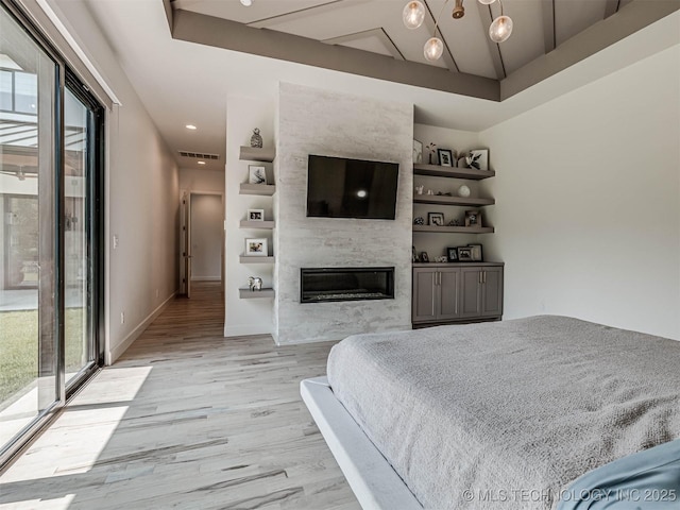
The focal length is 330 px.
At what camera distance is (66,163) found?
226 centimetres

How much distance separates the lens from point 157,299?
16.3 ft

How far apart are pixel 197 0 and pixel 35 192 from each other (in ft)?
6.28

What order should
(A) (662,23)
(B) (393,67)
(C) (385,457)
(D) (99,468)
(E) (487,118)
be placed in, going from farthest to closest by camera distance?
(E) (487,118) > (B) (393,67) > (A) (662,23) > (D) (99,468) > (C) (385,457)

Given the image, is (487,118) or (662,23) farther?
(487,118)

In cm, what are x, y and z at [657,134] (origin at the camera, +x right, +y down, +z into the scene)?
(283, -108, 290)

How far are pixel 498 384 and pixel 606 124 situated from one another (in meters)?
3.53

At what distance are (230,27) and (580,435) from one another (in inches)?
139

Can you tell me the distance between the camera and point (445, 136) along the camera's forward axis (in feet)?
15.9

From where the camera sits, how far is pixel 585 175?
3.50 m

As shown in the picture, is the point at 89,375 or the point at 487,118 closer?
the point at 89,375

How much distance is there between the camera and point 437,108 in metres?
4.16

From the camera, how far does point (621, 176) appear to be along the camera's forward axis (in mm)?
3184

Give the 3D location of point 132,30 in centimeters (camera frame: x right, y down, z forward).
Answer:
(-165, -179, 259)

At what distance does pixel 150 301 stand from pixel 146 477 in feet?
11.4

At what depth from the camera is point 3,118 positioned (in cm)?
155

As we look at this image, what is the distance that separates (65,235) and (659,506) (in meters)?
3.01

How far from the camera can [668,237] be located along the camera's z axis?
2.83 m

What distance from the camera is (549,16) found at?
2855mm

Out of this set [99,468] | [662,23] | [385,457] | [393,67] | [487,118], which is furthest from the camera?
[487,118]

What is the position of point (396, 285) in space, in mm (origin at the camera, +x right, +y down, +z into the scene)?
(701, 373, 4012)

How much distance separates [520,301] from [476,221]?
49.9 inches

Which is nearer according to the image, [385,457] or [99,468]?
[385,457]
